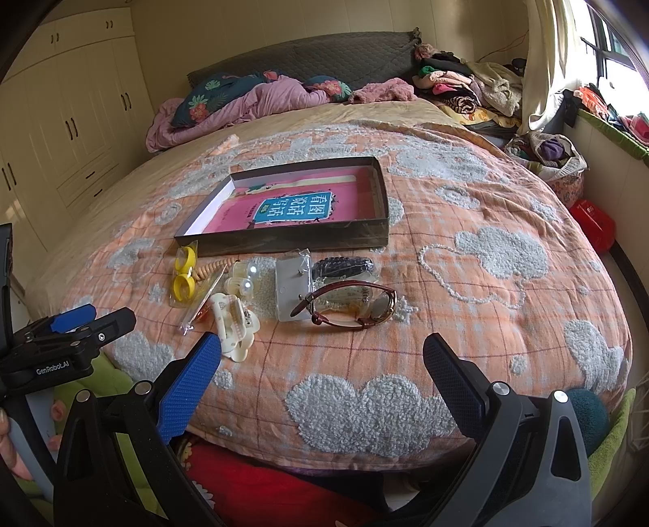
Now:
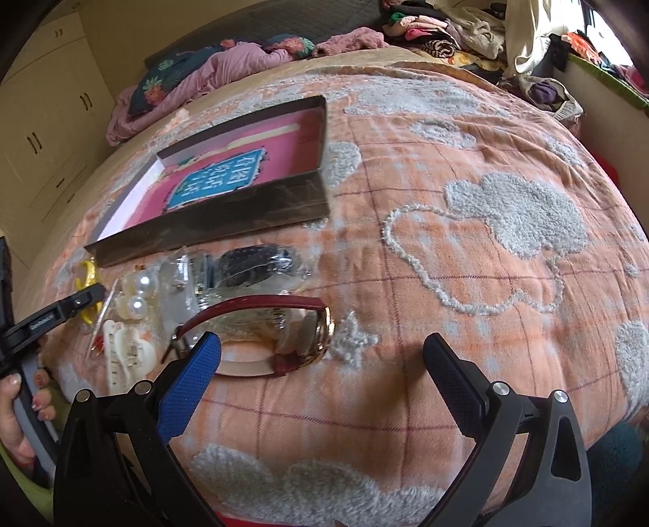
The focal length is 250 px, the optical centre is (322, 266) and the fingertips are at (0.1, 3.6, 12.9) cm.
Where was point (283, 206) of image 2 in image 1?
[361, 236]
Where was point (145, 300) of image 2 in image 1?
[252, 283]
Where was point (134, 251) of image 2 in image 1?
[225, 249]
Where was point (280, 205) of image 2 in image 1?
[359, 235]
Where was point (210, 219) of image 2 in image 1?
[309, 236]
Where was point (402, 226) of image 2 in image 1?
[429, 255]
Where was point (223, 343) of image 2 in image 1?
[321, 312]
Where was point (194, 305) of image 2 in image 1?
[311, 285]
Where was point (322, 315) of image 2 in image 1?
[391, 294]
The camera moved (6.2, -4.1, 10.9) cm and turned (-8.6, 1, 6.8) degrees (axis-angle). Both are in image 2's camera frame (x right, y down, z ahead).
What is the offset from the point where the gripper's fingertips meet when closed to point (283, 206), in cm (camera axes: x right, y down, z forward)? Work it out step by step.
In image 1: (361, 236)
Lens distortion: small
With the camera's turn undone = (361, 236) rotated by (8.6, -1, -6.8) degrees = (351, 193)
Disparity in x = 351 − 283 = 68 px
Pixels from centre = 351 − 322 = 29 px
Depth = (focal length × move right − pixels from centre × move ahead) / disparity = (250 × 6.2 − 29 × 10.9) / 68 = (1550 − 316.1) / 68 = 1233.9 / 68 = 18.1 cm
Right of the camera ≈ -2.9 cm
Down from the camera ≈ -4.5 cm
From the fingertips = (right, down, depth) − fingertips = (-2.9, -4.5, 18.1) − (0.1, 3.6, 12.9) = (-3.0, -8.1, 5.2) cm
Would the fingertips close on that exact spot? no
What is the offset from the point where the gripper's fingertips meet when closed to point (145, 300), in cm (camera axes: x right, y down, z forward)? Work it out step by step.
In image 1: (252, 283)
Lens distortion: too large to triangulate
Depth by eye ≈ 17.0 cm
Right of the camera ≈ -14.8 cm
Down from the camera ≈ 2.9 cm
From the fingertips = (right, down, depth) − fingertips = (-14.8, 2.9, 17.0) − (0.1, 3.6, 12.9) = (-14.9, -0.7, 4.1) cm
Would the fingertips close on that exact spot? no
